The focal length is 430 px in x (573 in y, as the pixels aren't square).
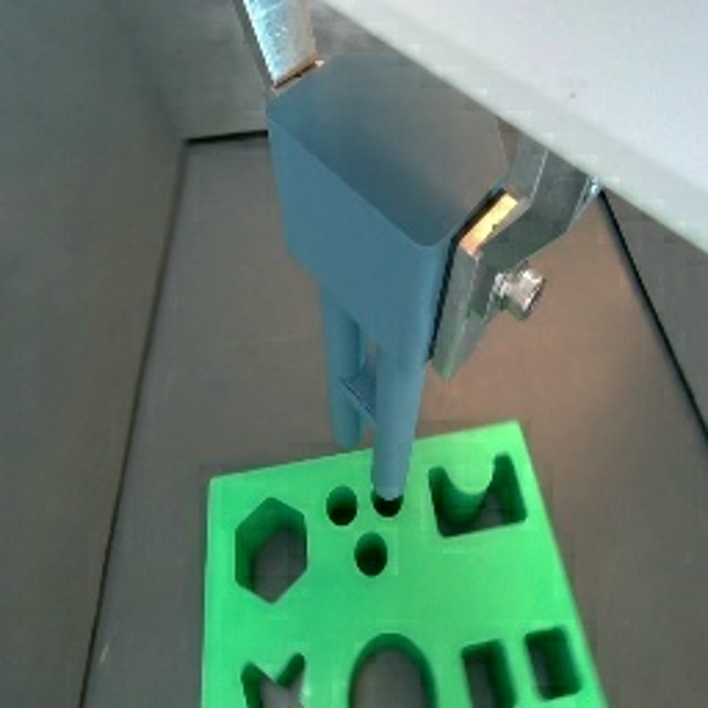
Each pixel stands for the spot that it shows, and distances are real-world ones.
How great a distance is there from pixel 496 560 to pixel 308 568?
123 mm

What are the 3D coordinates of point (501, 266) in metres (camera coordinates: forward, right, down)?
(0.108, 0.039, -0.017)

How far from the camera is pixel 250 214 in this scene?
0.505 metres

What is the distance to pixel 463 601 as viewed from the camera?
271mm

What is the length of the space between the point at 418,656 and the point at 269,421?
0.623ft

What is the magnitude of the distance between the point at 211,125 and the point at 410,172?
0.515 meters

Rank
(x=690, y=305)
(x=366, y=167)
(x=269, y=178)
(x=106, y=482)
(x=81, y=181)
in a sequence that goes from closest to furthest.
1. (x=366, y=167)
2. (x=106, y=482)
3. (x=690, y=305)
4. (x=81, y=181)
5. (x=269, y=178)

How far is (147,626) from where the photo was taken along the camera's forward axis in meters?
0.319

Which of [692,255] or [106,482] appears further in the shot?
[692,255]

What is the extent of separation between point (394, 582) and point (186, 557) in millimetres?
168

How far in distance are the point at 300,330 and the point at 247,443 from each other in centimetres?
10.1

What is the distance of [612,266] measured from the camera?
0.447 m

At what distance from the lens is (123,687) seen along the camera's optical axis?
0.992 feet

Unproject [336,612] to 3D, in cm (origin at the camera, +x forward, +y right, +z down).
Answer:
(27.1, -0.6, 12.1)

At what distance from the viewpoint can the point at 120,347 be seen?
0.400 m

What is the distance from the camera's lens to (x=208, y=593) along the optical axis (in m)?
0.279

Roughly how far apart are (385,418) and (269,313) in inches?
11.27

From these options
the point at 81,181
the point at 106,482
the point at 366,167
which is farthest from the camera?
the point at 81,181

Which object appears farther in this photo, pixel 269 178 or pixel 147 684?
pixel 269 178

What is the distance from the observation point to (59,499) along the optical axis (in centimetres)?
32.4

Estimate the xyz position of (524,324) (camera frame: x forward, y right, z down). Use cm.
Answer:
(42.0, 17.4, -2.3)

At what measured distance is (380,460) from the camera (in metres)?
0.197
